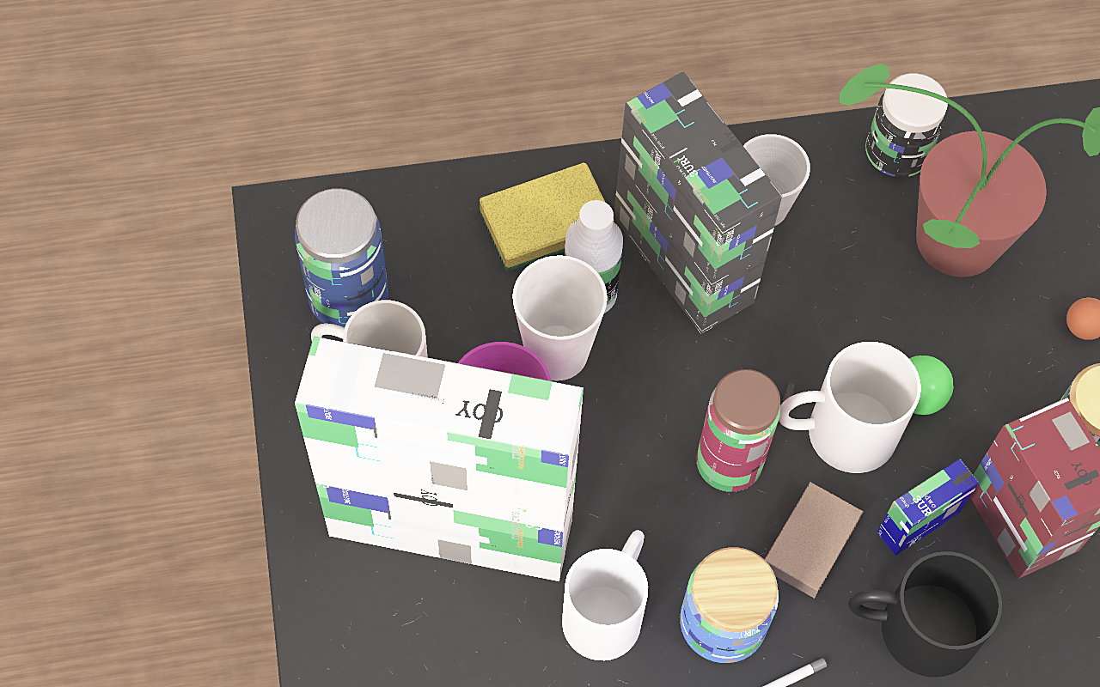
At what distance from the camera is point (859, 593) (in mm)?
1569

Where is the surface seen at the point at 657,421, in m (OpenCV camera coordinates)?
(0.100, 0.072, 1.705)

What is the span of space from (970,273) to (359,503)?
636mm

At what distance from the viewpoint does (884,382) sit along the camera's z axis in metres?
1.678

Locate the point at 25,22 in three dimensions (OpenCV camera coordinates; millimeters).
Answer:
(-779, -477, 2741)

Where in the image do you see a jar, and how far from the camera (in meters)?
[906, 126], 1.743 meters

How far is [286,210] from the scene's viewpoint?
5.887 ft

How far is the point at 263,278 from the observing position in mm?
1762

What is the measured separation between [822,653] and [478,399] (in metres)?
0.434

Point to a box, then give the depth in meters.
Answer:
(441, 456), 1.422 meters

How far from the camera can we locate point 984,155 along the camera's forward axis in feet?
5.417

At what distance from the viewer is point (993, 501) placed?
163.2cm

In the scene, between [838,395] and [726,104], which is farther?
[726,104]

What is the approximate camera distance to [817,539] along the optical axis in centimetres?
163.5

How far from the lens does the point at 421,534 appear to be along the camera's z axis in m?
1.596

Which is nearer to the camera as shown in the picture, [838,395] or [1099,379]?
[1099,379]

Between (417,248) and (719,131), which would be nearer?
(719,131)

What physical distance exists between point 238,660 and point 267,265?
2.442 ft

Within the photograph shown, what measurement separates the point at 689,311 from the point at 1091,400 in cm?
37.4
